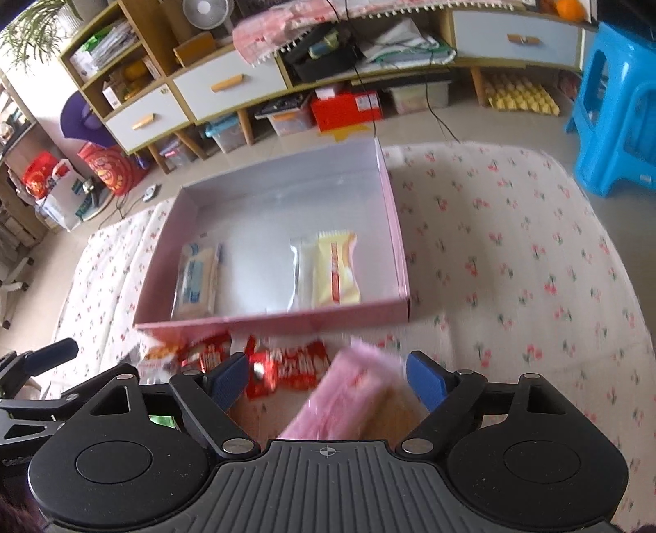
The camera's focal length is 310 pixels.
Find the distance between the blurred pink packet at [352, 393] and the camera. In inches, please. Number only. 7.0
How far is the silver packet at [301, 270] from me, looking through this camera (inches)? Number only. 10.4
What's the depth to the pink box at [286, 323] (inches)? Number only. 9.0
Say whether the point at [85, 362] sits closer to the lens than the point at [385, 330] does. no
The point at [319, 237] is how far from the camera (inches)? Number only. 11.1
